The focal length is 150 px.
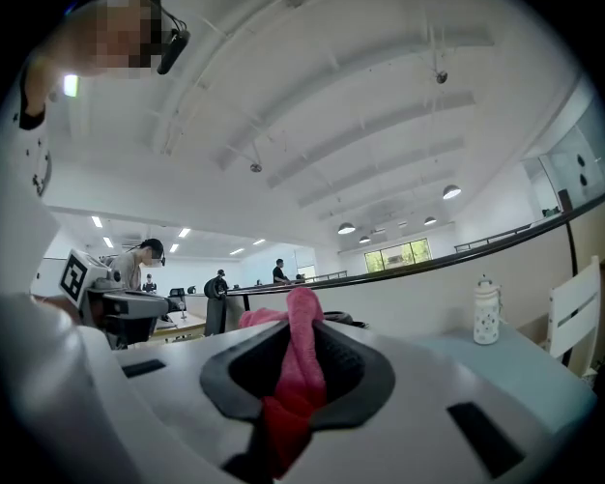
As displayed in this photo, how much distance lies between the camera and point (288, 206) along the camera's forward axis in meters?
4.673

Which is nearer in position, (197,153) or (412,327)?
(412,327)

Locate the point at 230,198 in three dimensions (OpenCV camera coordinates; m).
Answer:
(-1.690, -1.029, 3.154)

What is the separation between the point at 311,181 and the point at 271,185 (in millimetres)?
1164

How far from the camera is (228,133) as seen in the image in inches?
81.54

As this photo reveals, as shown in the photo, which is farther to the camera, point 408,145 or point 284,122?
point 408,145

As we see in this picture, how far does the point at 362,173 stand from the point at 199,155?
13.484ft

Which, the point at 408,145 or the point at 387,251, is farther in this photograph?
the point at 387,251

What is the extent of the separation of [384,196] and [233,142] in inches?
189.93

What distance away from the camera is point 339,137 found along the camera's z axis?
2.705 metres

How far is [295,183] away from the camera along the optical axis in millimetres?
3999

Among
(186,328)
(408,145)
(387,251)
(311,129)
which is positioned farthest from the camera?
(387,251)

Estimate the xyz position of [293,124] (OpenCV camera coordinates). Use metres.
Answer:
(-0.168, -2.152, 2.241)

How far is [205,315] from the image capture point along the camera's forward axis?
1276 millimetres

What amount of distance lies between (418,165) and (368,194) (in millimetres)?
1909

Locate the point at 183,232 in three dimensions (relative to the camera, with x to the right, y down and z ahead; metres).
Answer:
(-3.353, -0.291, 3.423)

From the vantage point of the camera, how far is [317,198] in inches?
181.95

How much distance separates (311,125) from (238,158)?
1.582 m

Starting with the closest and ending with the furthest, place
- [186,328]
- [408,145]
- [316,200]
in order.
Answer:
[186,328] → [408,145] → [316,200]

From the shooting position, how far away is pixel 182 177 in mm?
2328

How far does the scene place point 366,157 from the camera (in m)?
3.324

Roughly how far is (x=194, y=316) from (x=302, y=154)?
355.6 centimetres

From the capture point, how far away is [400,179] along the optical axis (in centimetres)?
401.3
